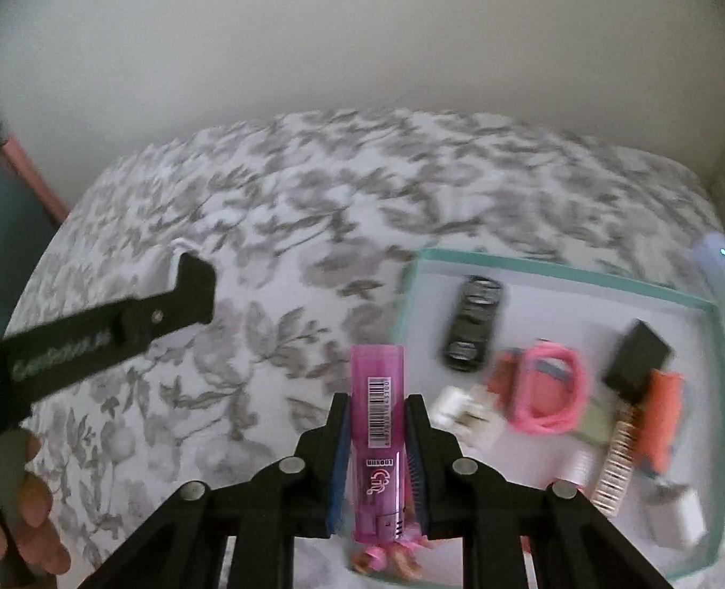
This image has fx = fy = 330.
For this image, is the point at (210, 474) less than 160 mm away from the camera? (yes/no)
No
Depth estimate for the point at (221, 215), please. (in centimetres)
36.7 cm
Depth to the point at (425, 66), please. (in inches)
15.6 in
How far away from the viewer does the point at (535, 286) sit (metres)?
0.241 m
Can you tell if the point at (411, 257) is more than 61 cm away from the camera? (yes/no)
No
